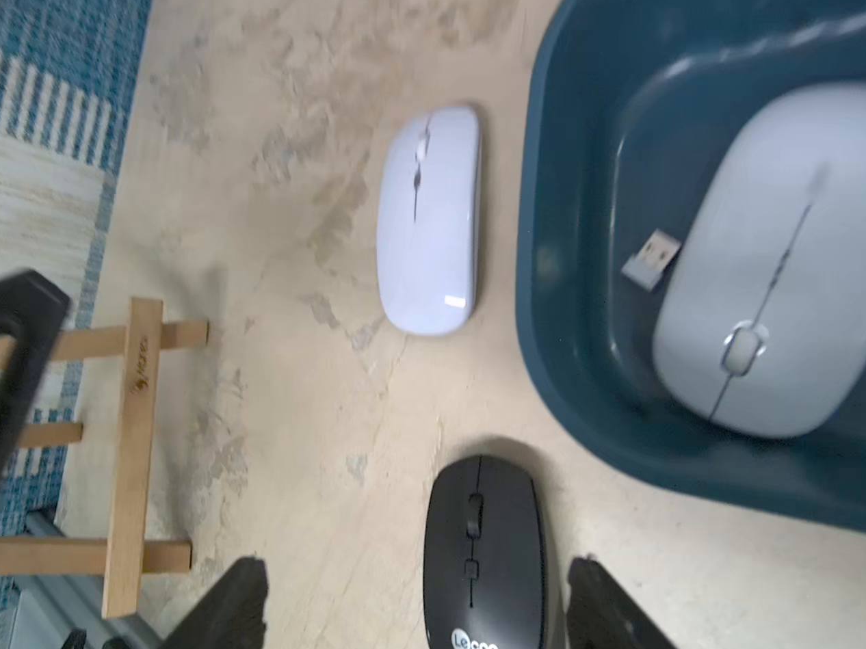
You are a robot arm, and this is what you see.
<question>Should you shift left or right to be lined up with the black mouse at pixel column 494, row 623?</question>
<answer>Right.</answer>
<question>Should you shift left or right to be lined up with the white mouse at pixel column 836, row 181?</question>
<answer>Right.</answer>
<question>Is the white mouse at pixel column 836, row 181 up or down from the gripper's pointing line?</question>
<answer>Up.</answer>
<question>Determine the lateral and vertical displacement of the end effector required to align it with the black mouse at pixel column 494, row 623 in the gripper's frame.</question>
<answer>Right 3.0 cm, then down 9.4 cm.</answer>
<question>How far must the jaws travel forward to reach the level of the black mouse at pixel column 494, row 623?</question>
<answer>~5.4 cm.</answer>
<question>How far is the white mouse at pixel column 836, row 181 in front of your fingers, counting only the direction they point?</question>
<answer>~8.1 cm.</answer>
